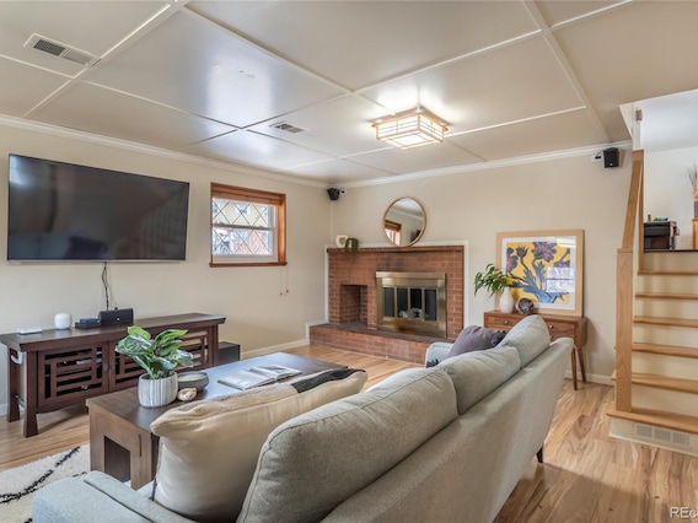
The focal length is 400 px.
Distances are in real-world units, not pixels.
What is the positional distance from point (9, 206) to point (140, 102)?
131cm

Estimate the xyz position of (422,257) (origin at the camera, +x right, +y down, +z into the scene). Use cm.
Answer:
(91, -5, 496)

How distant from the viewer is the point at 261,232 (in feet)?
16.9

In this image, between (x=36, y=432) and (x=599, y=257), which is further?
(x=599, y=257)

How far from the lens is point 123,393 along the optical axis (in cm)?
217

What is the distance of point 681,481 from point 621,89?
2322 millimetres

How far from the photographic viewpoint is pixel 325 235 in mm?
5883

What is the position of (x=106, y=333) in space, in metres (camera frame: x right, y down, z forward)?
(-1.85, 0.55, 3.09)

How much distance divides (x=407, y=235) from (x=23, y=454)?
4.15 meters

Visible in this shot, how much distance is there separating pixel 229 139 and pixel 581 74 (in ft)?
9.20

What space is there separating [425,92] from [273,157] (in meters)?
2.17

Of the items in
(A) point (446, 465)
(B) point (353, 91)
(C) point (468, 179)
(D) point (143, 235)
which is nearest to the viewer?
(A) point (446, 465)

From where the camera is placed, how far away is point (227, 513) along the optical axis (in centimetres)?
102

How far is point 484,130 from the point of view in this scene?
11.1 feet

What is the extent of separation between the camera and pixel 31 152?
3266mm

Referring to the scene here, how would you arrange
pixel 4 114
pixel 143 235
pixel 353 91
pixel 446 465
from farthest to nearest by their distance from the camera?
pixel 143 235 > pixel 4 114 > pixel 353 91 > pixel 446 465

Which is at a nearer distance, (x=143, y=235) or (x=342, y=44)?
(x=342, y=44)

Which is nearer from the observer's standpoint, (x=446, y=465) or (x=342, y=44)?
(x=446, y=465)

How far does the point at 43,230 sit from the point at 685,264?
524 centimetres

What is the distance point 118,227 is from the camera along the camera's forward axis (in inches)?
142

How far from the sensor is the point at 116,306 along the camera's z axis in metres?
3.73

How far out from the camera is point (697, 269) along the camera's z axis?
324 centimetres

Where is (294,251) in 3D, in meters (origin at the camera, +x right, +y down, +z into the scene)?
(-0.73, -0.14, 5.42)
